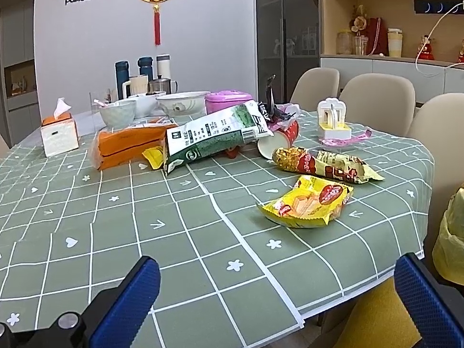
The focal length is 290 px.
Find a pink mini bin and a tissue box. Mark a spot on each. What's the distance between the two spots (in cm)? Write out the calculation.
Pink mini bin: at (224, 99), depth ≈ 50.5 cm
Tissue box: at (59, 133), depth ≈ 52.6 cm
Gap in the image plane ≈ 40.0 cm
Depth gap = 52.6 − 50.5 = 2.1 cm
Distance = √(gap in the image plane² + depth gap²) = √(40.0² + 2.1²) = 40.1 cm
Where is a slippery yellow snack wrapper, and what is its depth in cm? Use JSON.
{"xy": [314, 200], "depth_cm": 30.1}
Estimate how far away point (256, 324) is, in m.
0.176
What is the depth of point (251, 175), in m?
0.399
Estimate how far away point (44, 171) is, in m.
0.436
